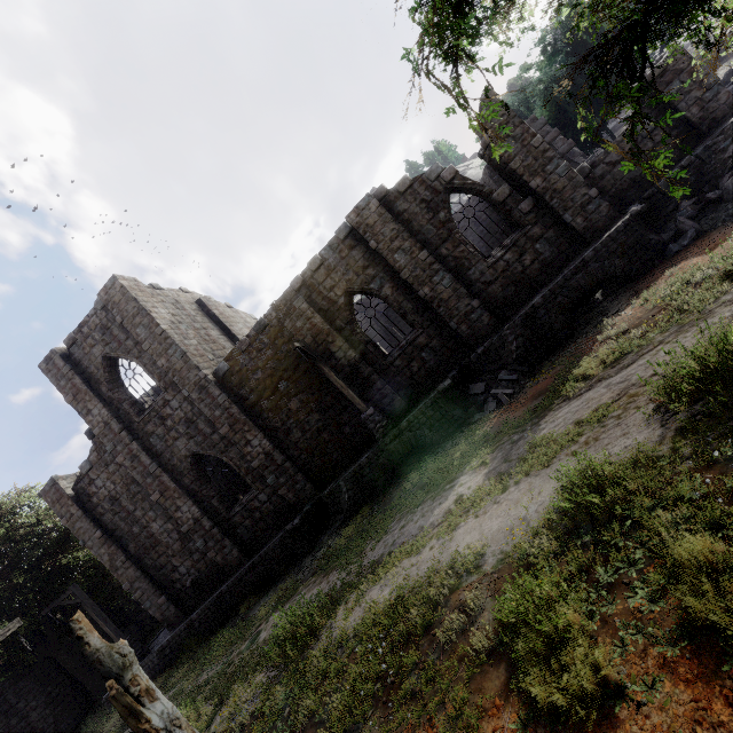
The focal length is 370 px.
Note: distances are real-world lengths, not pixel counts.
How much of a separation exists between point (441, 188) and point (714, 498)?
1272 centimetres

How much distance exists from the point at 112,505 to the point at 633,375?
2104 centimetres

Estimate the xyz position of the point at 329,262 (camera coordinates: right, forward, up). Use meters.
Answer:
(-1.49, 14.62, 4.14)

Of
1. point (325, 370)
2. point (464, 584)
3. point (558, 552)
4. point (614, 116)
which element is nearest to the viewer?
point (614, 116)

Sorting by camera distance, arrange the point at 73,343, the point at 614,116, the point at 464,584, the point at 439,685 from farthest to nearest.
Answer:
the point at 73,343, the point at 464,584, the point at 439,685, the point at 614,116

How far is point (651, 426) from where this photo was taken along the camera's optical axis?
5.38 meters

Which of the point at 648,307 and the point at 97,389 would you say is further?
the point at 97,389

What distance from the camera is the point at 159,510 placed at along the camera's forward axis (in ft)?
55.9

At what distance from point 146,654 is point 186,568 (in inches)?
174

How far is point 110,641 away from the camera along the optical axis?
2556 cm

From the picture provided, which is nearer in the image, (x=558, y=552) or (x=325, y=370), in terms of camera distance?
(x=558, y=552)

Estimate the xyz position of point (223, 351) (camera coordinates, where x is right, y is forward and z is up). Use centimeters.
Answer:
(-742, 1906, 80)

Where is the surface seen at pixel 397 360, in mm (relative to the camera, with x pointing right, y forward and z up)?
(1260, 14656, 252)

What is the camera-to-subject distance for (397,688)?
5.12m

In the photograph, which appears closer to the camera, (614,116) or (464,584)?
(614,116)

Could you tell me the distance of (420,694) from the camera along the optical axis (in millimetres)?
4754

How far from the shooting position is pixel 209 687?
9703 millimetres

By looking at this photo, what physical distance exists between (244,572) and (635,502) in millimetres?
14387

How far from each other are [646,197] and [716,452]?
11.3 metres

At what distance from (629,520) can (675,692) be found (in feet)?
6.05

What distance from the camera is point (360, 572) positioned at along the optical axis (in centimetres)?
899

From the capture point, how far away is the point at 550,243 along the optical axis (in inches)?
526

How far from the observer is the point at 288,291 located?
15.0 metres
